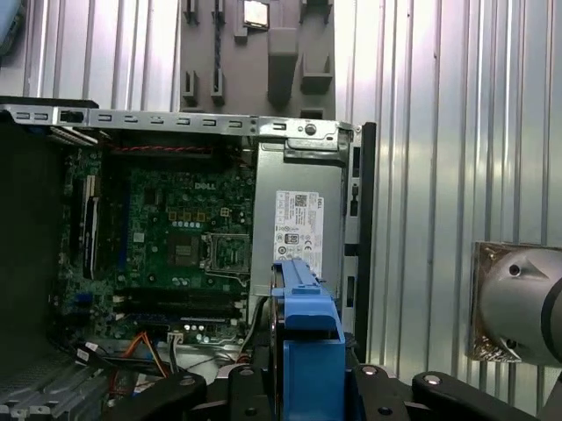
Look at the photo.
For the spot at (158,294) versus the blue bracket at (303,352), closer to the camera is the blue bracket at (303,352).
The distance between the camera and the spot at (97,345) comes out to 43.4cm.
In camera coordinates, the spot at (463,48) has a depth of 48.6cm.
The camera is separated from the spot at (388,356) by 46.8cm.
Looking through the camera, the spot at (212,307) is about 43.9cm away.
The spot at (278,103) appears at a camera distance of 46.6cm.
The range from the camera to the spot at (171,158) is 31.6cm.
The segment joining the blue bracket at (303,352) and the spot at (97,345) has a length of 41.3cm.
